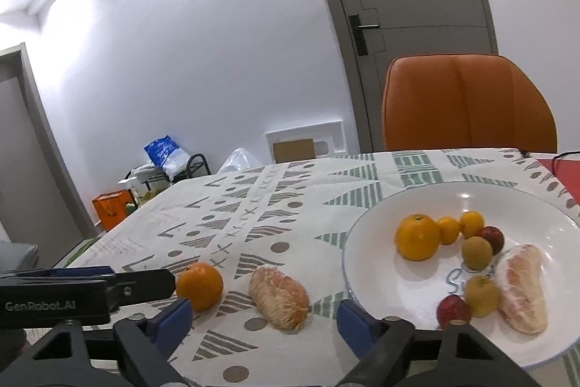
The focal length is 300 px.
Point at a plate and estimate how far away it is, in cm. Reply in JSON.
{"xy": [389, 214], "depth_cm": 24.9}
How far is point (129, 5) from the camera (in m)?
1.495
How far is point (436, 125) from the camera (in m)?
0.584
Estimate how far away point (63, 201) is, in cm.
238.0
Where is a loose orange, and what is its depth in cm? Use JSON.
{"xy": [199, 286], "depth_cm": 24.6}
